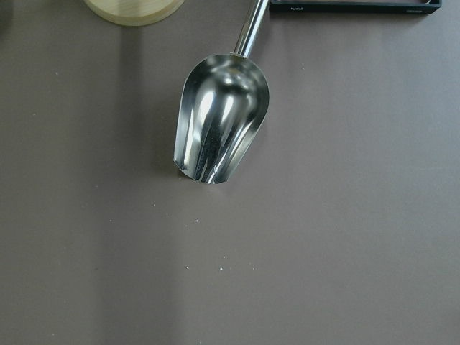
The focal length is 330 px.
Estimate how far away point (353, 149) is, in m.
0.405
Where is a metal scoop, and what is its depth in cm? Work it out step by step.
Position in the image: (219, 136)
Edge pixels: (184, 84), (268, 96)
Apparent span = √((268 - 184)² + (96 - 84)²) = 85 px
Real span ≈ 9.5 cm
Distance = focal length · real span / apparent span = 330 · 9.5 / 85 = 36.9 cm
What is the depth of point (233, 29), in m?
0.413
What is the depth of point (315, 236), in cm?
39.7
